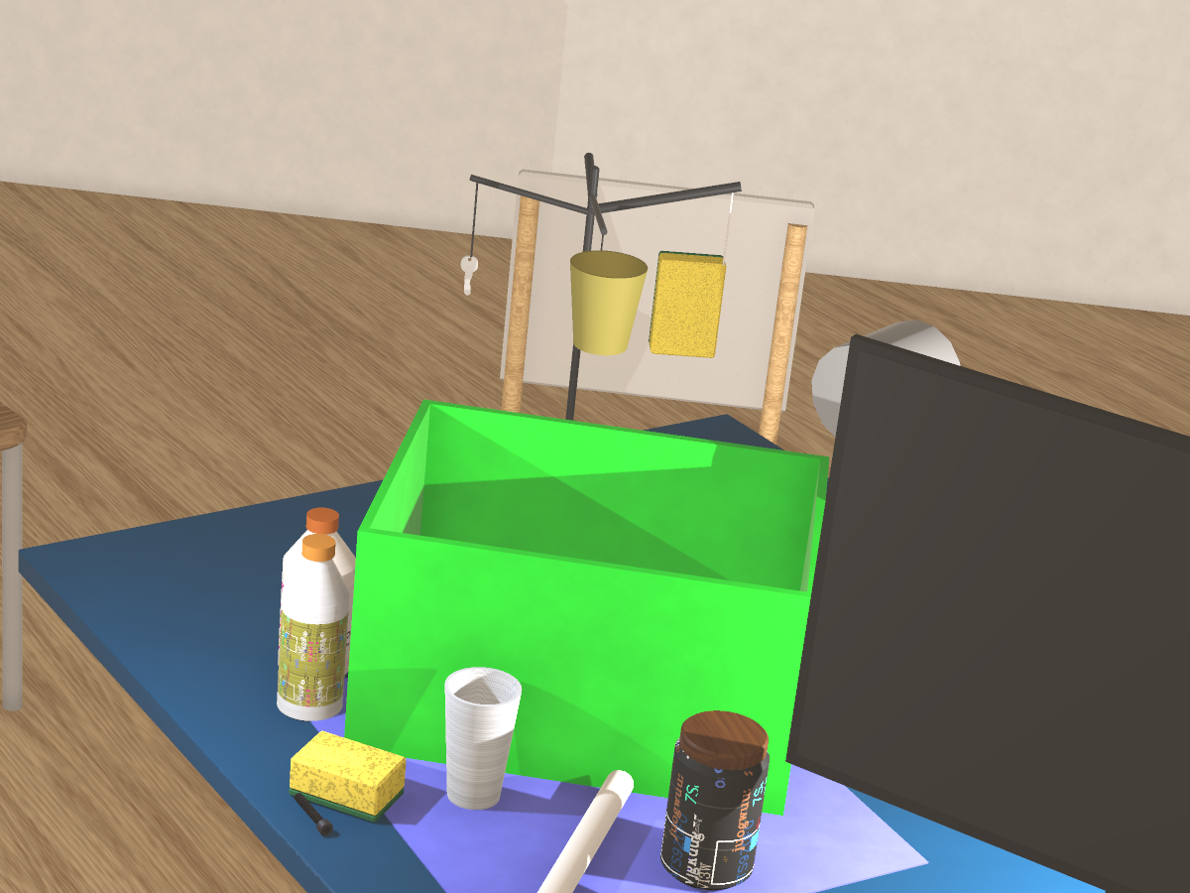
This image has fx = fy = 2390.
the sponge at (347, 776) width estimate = 0.2 feet
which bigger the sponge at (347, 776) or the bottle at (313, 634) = the bottle
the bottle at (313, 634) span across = 0.2 feet
